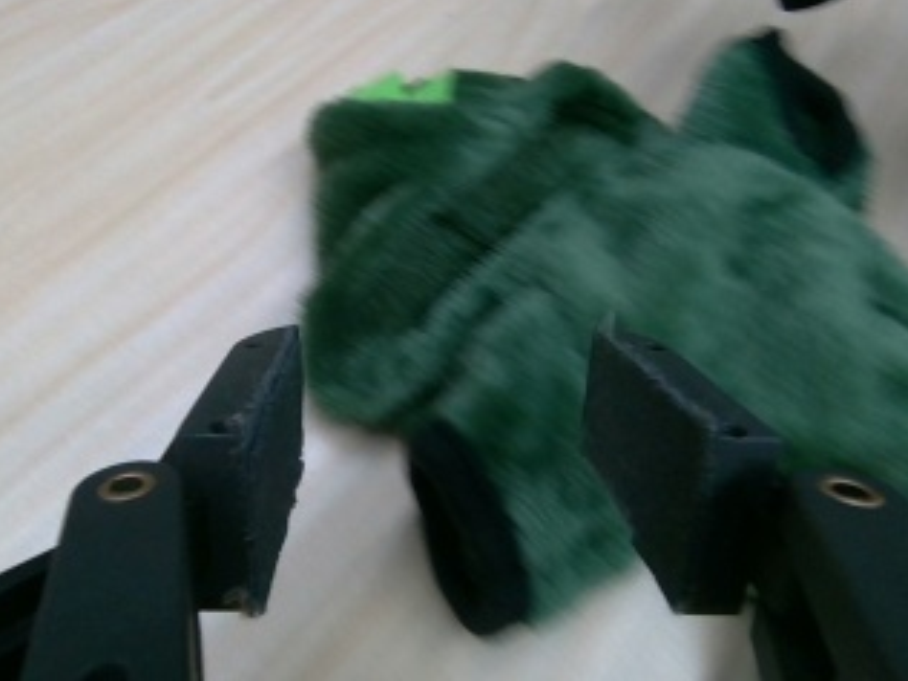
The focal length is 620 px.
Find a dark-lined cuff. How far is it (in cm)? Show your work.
Position in the image: (469, 544)
Endpoints: (435, 422), (498, 631)
Apparent size = √((498 − 435)² + (631 − 422)²) = 218 px
Physical size ≈ 4.9 cm
Distance from the camera = focal length × physical size / apparent size = 620 × 4.9 / 218 = 13.9 cm
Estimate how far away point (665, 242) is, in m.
0.157
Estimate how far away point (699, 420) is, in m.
0.072
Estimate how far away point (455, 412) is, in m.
0.145
